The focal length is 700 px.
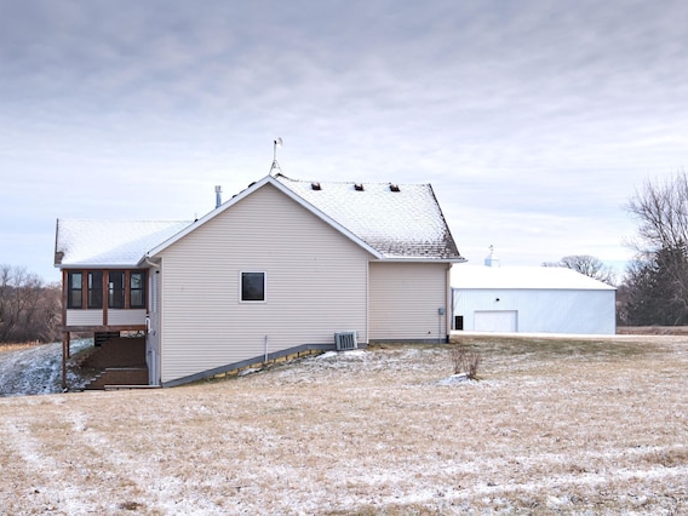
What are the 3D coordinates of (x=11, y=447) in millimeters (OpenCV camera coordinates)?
(-4727, 2696, 9985)

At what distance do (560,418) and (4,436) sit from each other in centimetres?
867

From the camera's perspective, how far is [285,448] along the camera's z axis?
962 cm

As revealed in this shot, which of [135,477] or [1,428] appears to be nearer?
[135,477]

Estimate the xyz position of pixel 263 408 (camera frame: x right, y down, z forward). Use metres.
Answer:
(-1.50, 2.81, 13.07)

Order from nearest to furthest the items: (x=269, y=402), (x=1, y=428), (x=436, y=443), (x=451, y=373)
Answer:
(x=436, y=443) → (x=1, y=428) → (x=269, y=402) → (x=451, y=373)

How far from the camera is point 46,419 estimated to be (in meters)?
12.6

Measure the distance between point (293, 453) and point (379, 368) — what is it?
36.5ft

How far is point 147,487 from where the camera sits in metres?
7.82

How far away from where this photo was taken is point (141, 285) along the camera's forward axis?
2758cm

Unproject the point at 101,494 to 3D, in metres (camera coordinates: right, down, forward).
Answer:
(-2.63, 2.57, 7.61)

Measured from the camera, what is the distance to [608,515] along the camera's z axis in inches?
262

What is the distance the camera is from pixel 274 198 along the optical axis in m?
23.1

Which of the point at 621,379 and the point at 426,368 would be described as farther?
the point at 426,368

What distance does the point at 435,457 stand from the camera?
8.92 metres

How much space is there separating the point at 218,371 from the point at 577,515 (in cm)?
1707

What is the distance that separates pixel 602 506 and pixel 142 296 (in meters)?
23.3

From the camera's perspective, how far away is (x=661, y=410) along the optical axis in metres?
11.4

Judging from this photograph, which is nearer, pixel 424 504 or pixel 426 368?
pixel 424 504

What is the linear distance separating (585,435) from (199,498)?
214 inches

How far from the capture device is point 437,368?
19714 mm

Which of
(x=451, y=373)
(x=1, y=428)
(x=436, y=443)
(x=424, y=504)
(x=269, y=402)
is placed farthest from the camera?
(x=451, y=373)

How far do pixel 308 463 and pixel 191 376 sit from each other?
47.1 ft
